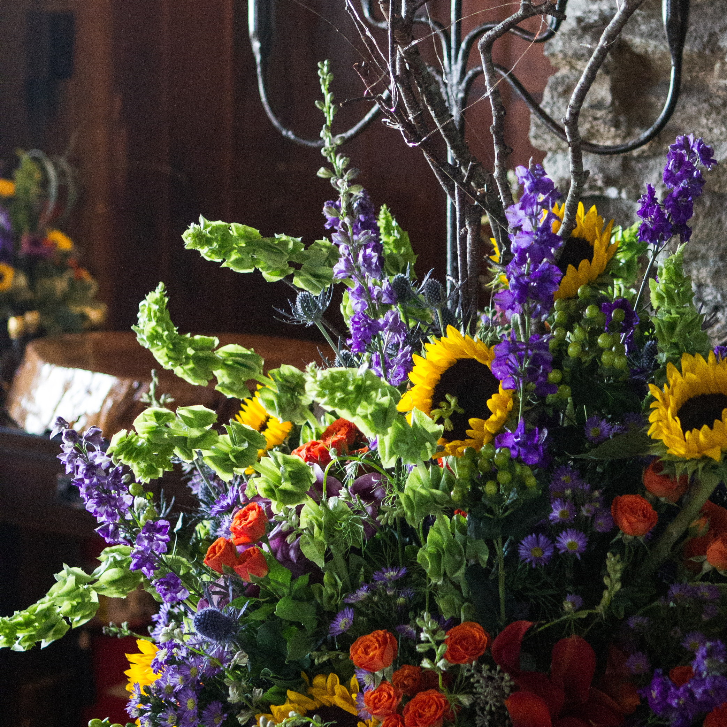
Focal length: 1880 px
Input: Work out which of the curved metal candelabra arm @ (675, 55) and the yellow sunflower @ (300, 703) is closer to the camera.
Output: The yellow sunflower.
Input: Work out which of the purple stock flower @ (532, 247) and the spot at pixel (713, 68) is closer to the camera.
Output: The purple stock flower @ (532, 247).
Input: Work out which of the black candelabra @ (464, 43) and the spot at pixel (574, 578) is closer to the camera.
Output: The spot at pixel (574, 578).
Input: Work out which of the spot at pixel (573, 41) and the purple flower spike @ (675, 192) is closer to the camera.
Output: The purple flower spike @ (675, 192).
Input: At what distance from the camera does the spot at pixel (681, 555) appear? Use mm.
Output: 1588 millimeters.
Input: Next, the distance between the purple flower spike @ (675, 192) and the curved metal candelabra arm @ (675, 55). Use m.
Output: 0.331 meters.
